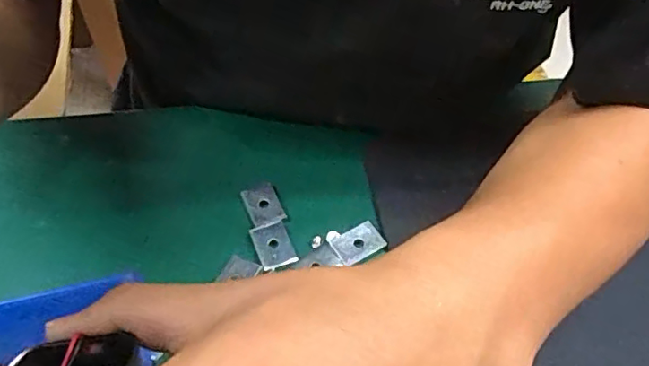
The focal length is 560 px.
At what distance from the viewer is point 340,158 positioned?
35.1 cm

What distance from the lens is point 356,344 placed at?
0.14 meters

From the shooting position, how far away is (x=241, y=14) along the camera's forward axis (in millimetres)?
251

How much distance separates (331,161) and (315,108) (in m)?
0.04

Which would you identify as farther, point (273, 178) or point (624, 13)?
point (273, 178)

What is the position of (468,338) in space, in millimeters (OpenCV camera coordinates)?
(42, 46, 163)

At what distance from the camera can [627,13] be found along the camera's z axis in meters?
0.24

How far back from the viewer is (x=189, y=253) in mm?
321

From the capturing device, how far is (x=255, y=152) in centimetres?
35.6

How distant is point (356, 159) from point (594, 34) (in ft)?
0.49

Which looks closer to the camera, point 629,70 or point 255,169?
point 629,70

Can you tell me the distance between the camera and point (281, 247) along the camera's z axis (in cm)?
31.8

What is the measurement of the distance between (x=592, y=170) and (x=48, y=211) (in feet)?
0.97

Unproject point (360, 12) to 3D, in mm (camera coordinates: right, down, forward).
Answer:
(16, -75, 246)

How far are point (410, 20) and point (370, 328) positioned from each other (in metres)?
0.15

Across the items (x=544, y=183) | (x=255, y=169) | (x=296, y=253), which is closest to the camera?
(x=544, y=183)

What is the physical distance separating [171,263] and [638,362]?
0.25m

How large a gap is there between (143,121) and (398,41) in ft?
0.64

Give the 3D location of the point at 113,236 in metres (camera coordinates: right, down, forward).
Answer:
(-0.124, 0.031, 0.327)

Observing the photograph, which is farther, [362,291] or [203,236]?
[203,236]

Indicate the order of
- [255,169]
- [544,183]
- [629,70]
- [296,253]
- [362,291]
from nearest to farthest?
1. [362,291]
2. [544,183]
3. [629,70]
4. [296,253]
5. [255,169]

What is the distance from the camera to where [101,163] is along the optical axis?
0.36 m

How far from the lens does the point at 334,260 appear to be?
31.5 cm
